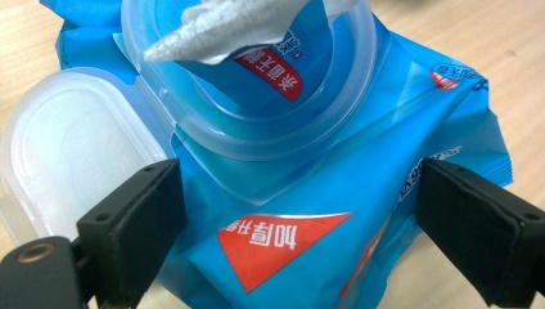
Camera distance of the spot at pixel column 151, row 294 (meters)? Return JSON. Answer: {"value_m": 0.098}
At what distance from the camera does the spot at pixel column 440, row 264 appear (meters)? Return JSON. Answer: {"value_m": 0.120}
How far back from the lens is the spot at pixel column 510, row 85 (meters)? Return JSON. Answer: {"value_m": 0.167}
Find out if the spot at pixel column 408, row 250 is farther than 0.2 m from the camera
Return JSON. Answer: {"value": false}
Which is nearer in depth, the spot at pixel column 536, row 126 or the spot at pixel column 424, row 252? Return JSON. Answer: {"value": "spot at pixel column 424, row 252"}
